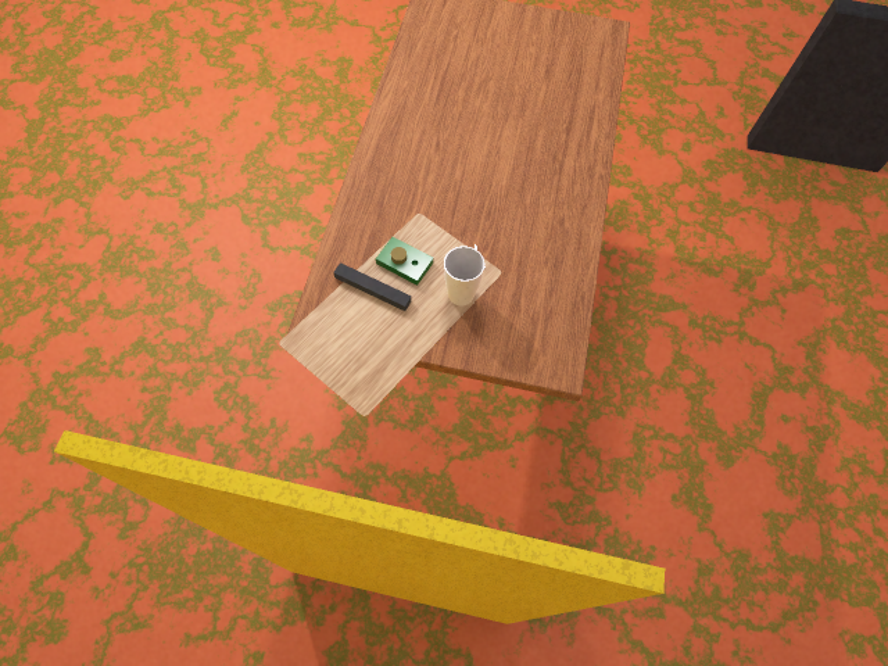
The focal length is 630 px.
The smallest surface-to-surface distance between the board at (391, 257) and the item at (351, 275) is 33 millimeters.
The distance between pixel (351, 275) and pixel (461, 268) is 198 millimeters.
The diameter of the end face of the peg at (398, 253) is 29 millimeters.
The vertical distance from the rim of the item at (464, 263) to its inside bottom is 99 millimeters.
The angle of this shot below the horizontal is 64°.
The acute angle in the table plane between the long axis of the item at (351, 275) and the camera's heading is 66°.
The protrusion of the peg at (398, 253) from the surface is 14 millimeters.
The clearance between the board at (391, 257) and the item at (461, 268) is 51 millimeters.
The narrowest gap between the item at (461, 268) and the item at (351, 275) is 64 millimeters.
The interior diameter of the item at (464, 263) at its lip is 65 millimeters.
